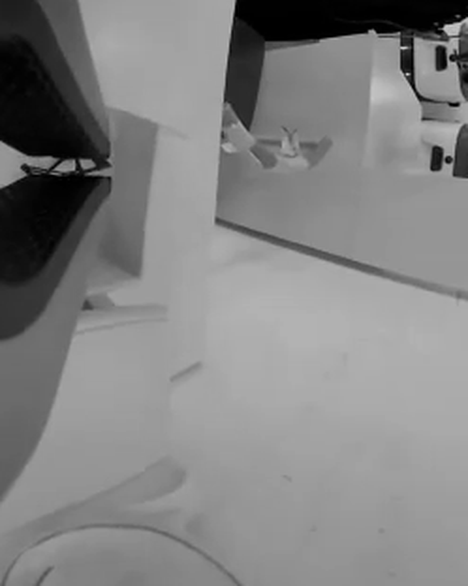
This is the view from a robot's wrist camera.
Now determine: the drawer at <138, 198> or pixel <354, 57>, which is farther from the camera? pixel <354, 57>
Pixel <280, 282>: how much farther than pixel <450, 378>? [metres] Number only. 0.285
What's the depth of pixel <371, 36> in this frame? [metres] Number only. 0.491
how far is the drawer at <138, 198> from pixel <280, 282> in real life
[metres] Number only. 0.529
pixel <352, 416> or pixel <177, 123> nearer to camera pixel <177, 123>
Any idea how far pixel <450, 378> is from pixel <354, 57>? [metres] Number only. 0.765
